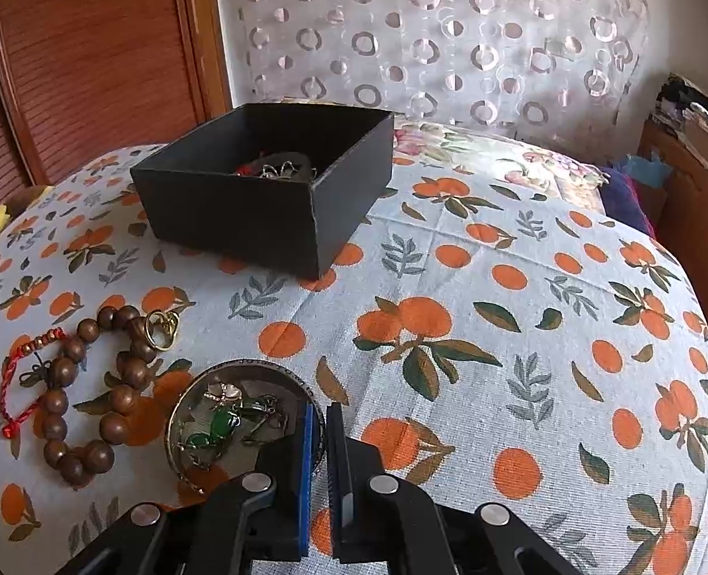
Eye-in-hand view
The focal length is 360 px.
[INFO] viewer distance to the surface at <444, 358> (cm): 15
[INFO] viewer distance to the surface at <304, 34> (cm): 167
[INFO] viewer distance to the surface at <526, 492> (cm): 11
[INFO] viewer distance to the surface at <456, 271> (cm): 19
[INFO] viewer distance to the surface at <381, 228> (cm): 22
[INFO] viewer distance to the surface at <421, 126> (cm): 115
